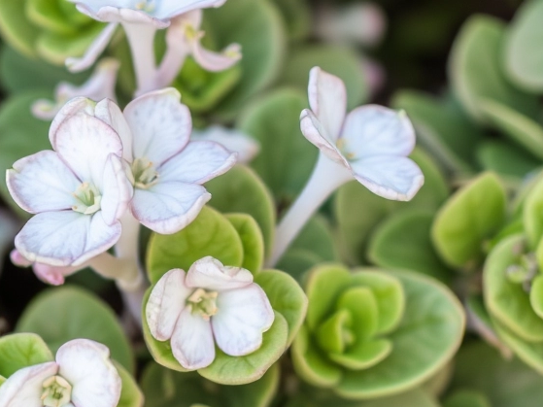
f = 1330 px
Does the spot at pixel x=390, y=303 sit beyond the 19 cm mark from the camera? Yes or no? no
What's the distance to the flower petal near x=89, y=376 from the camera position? roughly 13.0 cm
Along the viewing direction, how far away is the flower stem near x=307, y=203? roughly 14.8 cm
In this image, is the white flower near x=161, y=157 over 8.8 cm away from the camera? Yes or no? yes
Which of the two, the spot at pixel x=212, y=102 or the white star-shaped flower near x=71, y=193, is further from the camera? the spot at pixel x=212, y=102
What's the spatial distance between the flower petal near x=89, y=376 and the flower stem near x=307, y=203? roughly 3.5 cm
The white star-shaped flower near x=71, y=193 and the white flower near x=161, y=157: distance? roughly 1.0 cm
